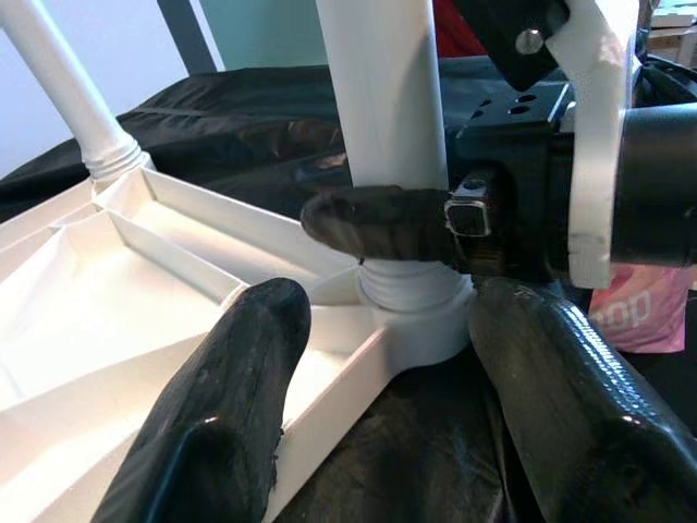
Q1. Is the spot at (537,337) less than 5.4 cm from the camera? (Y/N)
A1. N.

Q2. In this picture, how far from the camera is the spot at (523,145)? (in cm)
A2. 12.1 cm.

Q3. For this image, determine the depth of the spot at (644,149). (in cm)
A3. 10.7 cm.

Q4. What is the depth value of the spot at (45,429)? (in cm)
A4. 17.5 cm.

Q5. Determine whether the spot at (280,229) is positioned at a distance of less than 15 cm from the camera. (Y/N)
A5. N.

